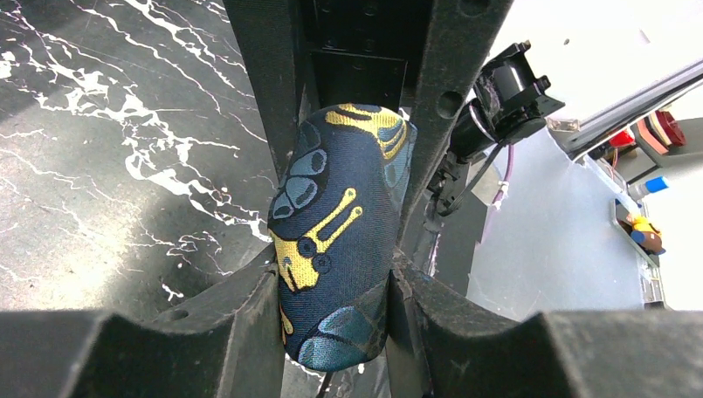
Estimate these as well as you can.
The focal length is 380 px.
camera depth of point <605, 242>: 67 centimetres
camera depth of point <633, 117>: 67 centimetres
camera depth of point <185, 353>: 5 centimetres
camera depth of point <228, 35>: 38 centimetres
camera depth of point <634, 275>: 68 centimetres
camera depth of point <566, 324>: 3 centimetres
